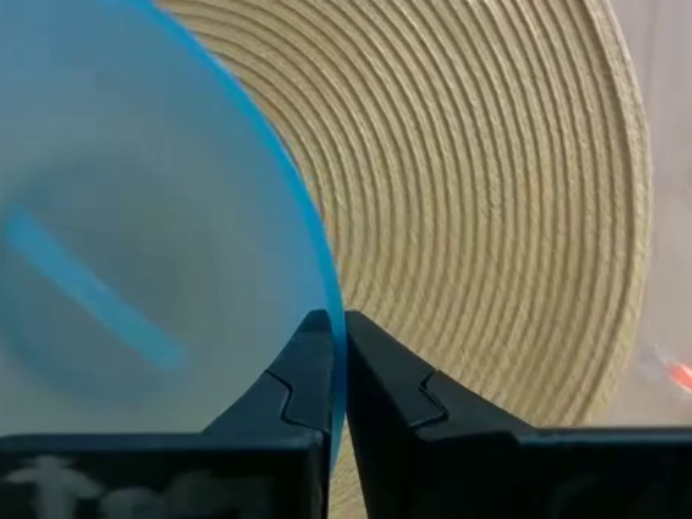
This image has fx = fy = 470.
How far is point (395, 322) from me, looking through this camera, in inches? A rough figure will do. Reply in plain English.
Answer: Estimated at 7 inches.
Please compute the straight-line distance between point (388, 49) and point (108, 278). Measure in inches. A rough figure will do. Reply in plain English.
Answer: Around 5 inches.
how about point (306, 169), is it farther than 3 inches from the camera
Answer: Yes
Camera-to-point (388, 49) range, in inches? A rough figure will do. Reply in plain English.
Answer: Depth: 7 inches.
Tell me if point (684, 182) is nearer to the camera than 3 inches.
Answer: No
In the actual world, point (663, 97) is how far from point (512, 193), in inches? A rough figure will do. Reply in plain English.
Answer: That's roughly 3 inches.
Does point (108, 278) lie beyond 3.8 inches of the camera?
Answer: Yes
